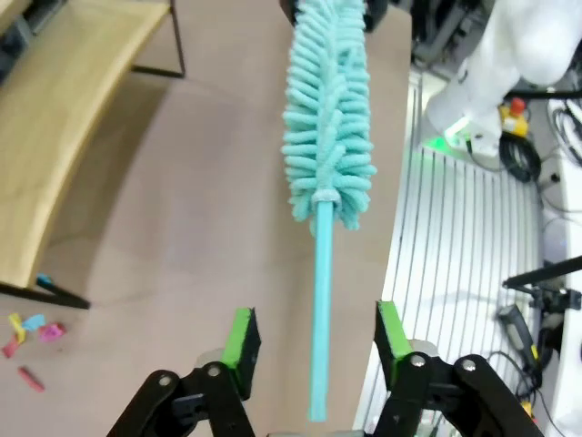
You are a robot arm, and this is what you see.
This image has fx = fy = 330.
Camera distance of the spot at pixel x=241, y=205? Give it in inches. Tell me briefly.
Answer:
The spot at pixel x=241, y=205 sits 18.3 in from the camera.
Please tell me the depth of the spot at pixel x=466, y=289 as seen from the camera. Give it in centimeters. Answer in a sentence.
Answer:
The spot at pixel x=466, y=289 lies at roughly 63.6 cm from the camera.
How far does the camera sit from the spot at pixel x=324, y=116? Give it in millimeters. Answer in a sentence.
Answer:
The estimated depth of the spot at pixel x=324, y=116 from the camera is 215 mm.
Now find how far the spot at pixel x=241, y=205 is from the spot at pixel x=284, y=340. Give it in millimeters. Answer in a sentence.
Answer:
The Euclidean distance from the spot at pixel x=284, y=340 to the spot at pixel x=241, y=205 measures 196 mm.
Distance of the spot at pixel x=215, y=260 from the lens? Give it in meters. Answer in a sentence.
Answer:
The range from the camera to the spot at pixel x=215, y=260 is 0.438 m.
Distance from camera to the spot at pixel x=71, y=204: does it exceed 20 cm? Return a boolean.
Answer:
true
